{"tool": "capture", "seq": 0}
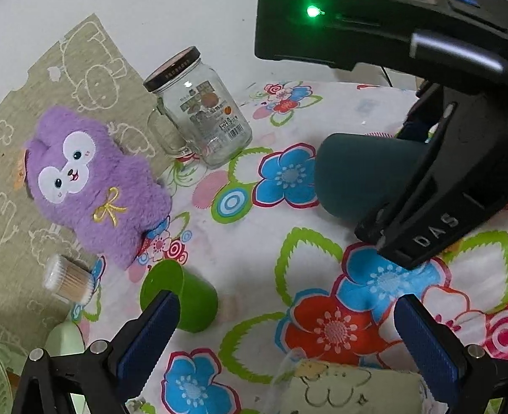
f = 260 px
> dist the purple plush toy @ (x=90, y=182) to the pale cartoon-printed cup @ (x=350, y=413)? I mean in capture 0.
Approx. 308 millimetres.
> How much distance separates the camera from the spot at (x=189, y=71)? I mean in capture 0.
Approx. 248 millimetres.
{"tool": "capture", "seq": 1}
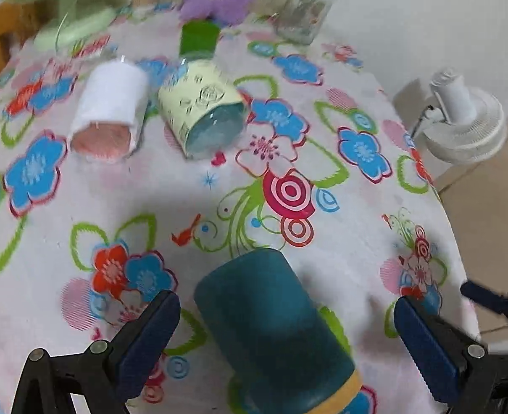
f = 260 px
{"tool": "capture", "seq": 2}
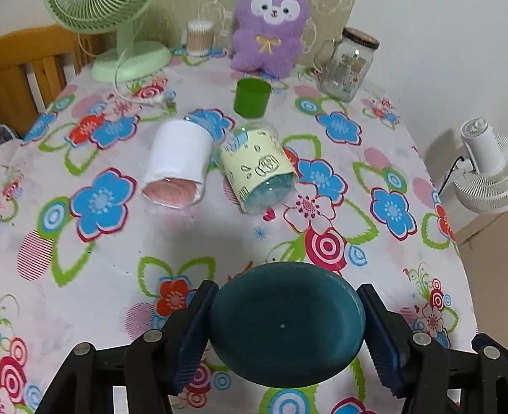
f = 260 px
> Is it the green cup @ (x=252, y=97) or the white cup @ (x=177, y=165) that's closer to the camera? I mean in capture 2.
The white cup.
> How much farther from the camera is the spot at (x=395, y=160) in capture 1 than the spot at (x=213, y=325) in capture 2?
213 millimetres.
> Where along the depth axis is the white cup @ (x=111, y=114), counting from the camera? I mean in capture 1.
Approx. 166 millimetres.
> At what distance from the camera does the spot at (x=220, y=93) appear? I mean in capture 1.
Approx. 187 millimetres.
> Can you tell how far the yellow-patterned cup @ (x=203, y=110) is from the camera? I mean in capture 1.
Approx. 182 millimetres.
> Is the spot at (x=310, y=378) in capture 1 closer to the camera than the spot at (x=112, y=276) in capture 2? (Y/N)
Y.
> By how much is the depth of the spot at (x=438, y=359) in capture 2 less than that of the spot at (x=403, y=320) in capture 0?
36 millimetres.
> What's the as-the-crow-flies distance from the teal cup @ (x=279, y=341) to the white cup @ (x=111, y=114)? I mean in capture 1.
Approx. 191 millimetres.
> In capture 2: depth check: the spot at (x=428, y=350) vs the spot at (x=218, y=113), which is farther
The spot at (x=218, y=113).
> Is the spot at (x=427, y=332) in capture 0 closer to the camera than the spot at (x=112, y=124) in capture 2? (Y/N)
Y.
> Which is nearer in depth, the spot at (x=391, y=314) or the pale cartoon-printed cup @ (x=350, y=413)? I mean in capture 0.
The pale cartoon-printed cup @ (x=350, y=413).
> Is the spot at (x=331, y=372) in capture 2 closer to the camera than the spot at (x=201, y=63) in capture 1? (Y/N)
Y.
